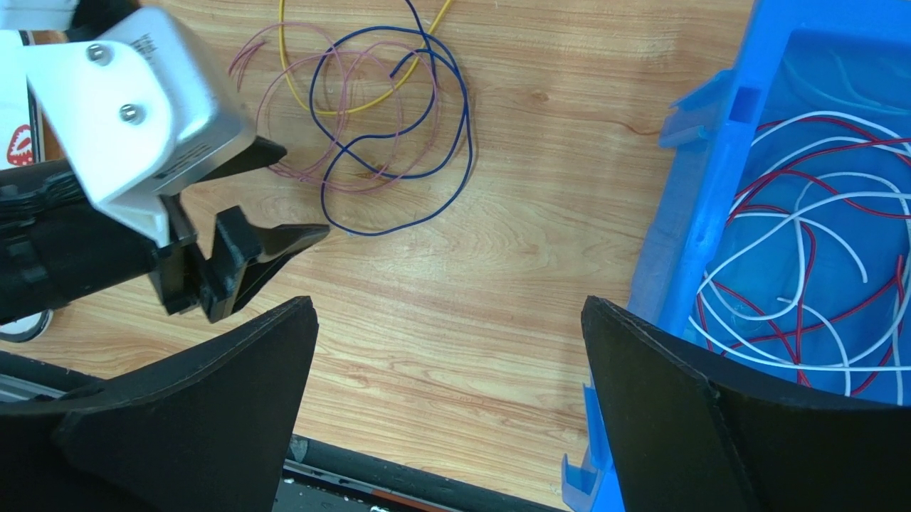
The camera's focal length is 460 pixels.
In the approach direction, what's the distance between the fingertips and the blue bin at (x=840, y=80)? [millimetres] 117
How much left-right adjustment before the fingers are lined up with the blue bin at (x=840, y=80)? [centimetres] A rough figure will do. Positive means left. -18
